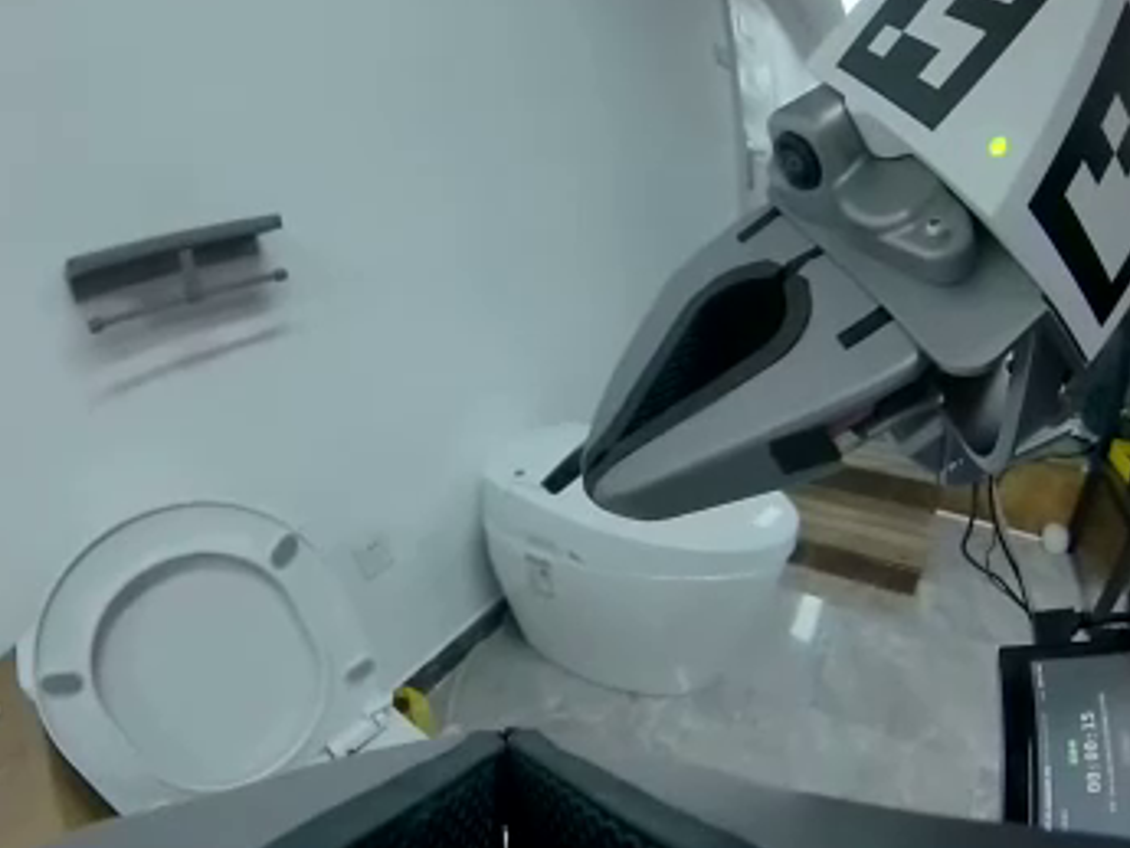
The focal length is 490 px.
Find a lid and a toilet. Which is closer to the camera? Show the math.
Lid: at (198, 649), depth ≈ 50.4 cm
Toilet: at (643, 610), depth ≈ 94.0 cm
Comparison: 50.4 < 94.0
Answer: lid
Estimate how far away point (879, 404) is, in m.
0.108
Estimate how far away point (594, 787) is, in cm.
8.2
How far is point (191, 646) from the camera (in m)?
0.498
